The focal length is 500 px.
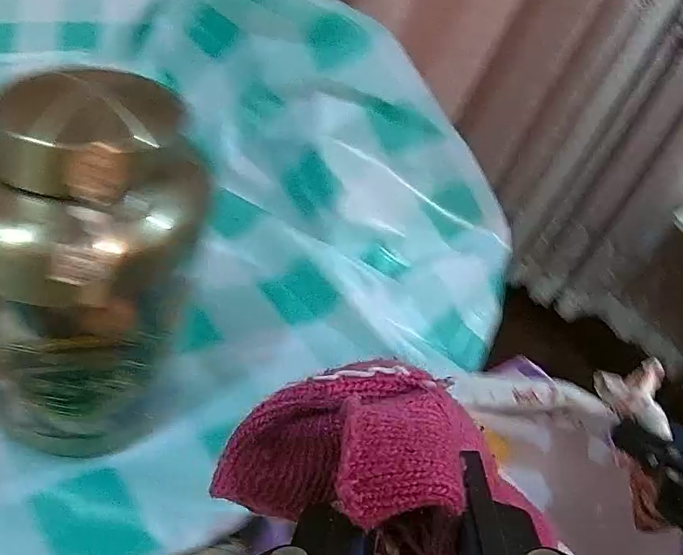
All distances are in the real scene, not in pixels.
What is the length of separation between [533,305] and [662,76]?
0.98 metres

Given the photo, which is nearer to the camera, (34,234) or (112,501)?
(34,234)

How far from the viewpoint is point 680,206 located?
1378mm

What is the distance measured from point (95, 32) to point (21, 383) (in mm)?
502

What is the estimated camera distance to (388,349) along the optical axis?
0.38 metres

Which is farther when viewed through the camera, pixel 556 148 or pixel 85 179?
pixel 556 148

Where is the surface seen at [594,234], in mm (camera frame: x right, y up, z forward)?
(854, 162, 1551)

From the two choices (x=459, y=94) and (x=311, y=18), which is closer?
(x=311, y=18)

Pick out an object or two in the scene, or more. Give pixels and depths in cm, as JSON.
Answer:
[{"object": "magenta knit hat", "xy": [364, 453], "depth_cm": 9.7}]

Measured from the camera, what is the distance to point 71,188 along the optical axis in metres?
0.17

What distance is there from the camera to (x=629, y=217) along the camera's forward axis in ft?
4.82

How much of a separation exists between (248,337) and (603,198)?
4.897ft

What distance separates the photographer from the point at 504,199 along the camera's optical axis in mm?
1202

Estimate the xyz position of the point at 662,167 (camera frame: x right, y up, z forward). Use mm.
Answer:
(1017, 387, 1354)

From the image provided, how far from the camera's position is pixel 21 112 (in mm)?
166

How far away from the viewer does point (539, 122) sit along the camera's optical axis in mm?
1042

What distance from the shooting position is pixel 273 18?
422 millimetres

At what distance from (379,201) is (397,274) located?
7.3cm
